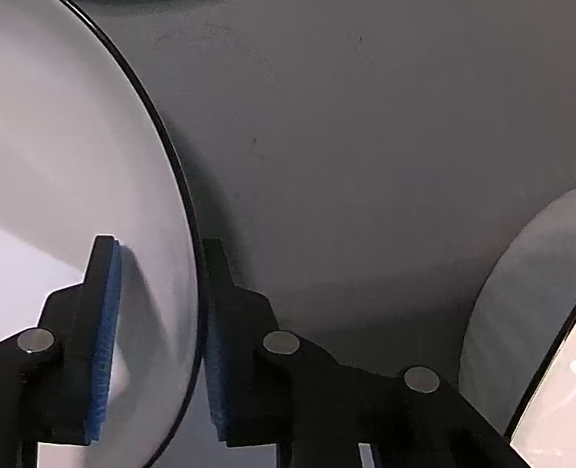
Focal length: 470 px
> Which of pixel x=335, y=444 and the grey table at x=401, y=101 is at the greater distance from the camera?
the grey table at x=401, y=101
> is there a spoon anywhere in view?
No, there's no spoon in view.
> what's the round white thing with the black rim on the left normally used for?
serving or holding food
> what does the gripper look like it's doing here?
It seems to be grasping a white dish by its rim, with a finger on each side.
